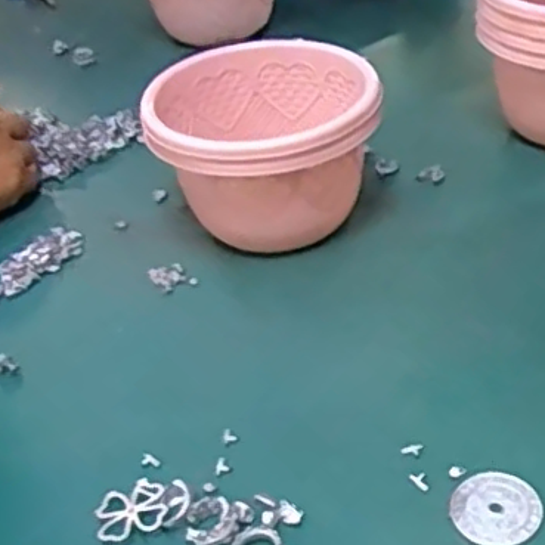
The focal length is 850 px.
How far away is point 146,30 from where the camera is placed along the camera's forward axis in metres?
0.990

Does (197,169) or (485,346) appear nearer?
(485,346)

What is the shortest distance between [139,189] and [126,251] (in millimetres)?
80

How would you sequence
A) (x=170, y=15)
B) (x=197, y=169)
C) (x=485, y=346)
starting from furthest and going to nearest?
(x=170, y=15) > (x=197, y=169) > (x=485, y=346)

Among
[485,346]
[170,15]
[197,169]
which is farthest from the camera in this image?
[170,15]

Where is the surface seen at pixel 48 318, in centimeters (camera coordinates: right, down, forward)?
(-13.6, 2.9, 55.4)

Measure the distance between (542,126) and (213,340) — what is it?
0.305 metres

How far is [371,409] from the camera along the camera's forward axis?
1.495ft

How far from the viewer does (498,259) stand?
1.808 feet

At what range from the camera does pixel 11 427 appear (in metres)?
0.488

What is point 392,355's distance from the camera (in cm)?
48.8

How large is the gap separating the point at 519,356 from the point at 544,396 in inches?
1.37

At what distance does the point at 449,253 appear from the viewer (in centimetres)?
56.3

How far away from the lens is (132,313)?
545 millimetres

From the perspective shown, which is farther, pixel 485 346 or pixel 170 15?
pixel 170 15

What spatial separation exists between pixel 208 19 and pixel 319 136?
0.384m

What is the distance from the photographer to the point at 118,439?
462mm

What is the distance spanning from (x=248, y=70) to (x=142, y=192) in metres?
0.126

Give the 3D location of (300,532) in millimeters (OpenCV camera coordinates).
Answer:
(14, 122, 396)

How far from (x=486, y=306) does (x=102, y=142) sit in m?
0.362

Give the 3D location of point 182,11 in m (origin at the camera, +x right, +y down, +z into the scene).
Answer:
(-0.083, -0.251, 0.850)

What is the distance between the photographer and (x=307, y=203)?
21.85 inches
